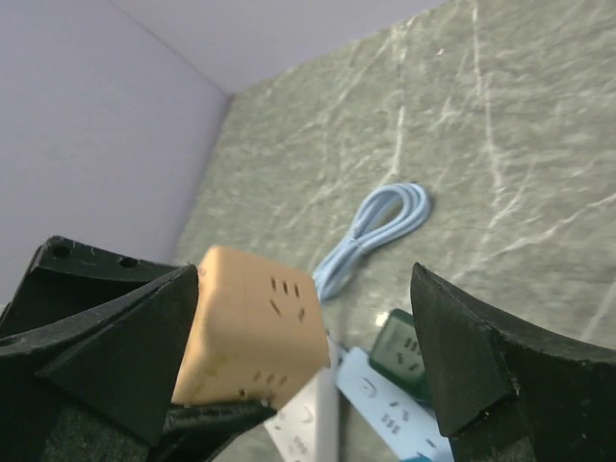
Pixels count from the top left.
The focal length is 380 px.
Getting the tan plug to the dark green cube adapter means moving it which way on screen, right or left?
right
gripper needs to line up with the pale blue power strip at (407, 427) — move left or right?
right
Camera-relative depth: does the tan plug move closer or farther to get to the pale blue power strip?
farther
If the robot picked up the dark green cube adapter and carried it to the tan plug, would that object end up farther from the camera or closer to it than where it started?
closer
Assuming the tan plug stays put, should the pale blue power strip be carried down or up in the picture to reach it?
up
